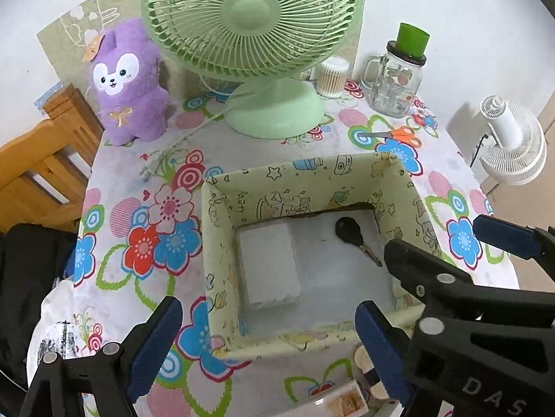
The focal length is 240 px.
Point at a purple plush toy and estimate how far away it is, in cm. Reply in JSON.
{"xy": [124, 66], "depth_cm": 24.9}
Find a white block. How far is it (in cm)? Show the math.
Pixel: (269, 271)
Endpoints: (262, 225), (275, 304)
Span in the image = √((275 - 262)² + (304 - 225)²) = 80 px
Physical span ≈ 8.1 cm
Depth = focal length × physical span / span in the image = 240 × 8.1 / 80 = 24.3 cm
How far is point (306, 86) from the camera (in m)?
0.376
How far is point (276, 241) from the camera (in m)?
0.241
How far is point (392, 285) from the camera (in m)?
0.247
